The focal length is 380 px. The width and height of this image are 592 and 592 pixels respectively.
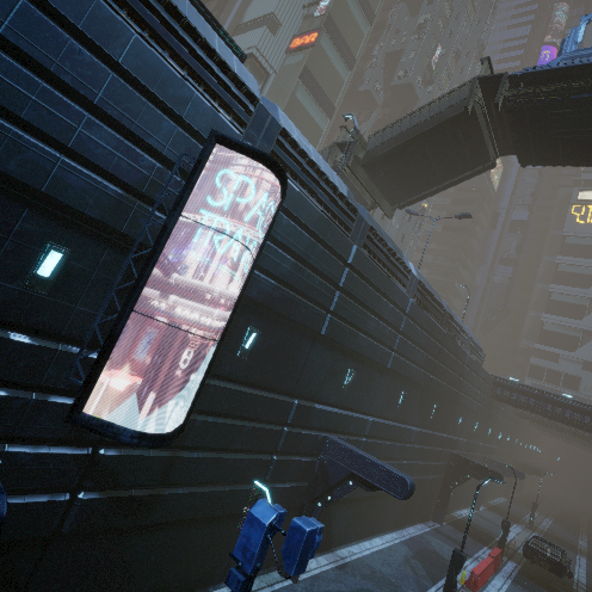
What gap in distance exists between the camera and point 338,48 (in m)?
35.1

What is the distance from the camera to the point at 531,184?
2870 inches

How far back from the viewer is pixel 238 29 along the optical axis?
1407 inches

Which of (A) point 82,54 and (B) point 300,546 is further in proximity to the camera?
(A) point 82,54

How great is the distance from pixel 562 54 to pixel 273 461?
19010mm

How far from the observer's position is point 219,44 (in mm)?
9399

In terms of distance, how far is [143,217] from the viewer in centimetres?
819

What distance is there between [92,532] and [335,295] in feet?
30.5

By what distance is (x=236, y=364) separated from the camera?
444 inches

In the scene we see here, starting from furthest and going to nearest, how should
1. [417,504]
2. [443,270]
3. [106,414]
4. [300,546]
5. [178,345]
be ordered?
[443,270] → [417,504] → [178,345] → [106,414] → [300,546]

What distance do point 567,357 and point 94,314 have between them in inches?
3035

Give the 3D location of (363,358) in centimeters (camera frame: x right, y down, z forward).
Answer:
(298, 268, 1658)

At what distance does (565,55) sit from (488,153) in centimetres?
534

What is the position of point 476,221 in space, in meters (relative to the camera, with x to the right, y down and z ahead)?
(33.86, -13.99, 68.35)

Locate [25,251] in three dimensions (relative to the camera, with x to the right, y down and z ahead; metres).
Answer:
(-4.74, -0.81, 7.04)

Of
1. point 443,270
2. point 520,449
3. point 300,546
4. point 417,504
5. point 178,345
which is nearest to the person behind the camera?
point 300,546

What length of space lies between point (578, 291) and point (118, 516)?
263 ft

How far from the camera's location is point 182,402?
9895mm

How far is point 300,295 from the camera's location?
41.6 feet

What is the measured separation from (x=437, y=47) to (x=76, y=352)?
56024mm

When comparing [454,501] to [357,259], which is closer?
[357,259]

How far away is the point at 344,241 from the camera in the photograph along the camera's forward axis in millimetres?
13548

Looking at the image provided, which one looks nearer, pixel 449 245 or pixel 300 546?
pixel 300 546
